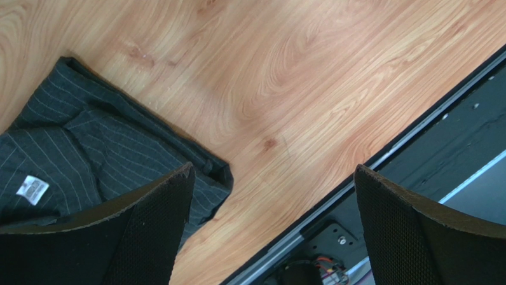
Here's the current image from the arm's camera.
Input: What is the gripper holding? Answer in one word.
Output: Nothing
Input: can u tell if the small white label at (32,189) is left or right of gripper
Output: Left.
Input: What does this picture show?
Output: A dark striped piece of cloth lies on a wooden surface, with two dark gripper fingers in view and some equipment beyond the surface's edge.
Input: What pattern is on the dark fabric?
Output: Thin light stripes
Input: How much distance separates the camera from the small white label at (32,189), in cm? Roughly is fine. Spell it out.
Output: Twenty-eight centimetres.
